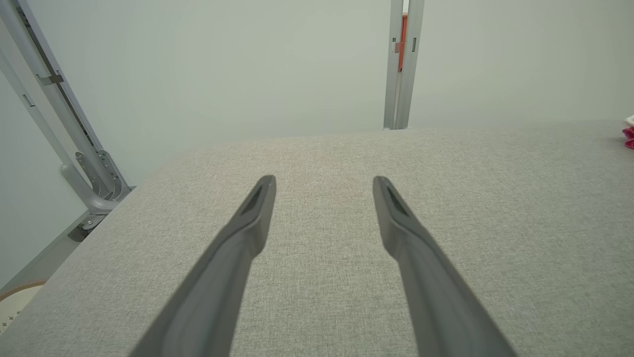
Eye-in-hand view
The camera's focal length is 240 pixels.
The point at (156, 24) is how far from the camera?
Approx. 63.2 centimetres

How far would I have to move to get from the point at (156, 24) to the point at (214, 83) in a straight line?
Approx. 20.3 centimetres

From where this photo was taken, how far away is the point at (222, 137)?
Approx. 80.8 centimetres

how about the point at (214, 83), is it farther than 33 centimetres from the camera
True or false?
True

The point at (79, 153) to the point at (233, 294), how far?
Approx. 113.0 centimetres

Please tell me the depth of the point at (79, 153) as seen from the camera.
Approx. 83.0 centimetres

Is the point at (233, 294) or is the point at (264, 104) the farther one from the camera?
The point at (264, 104)

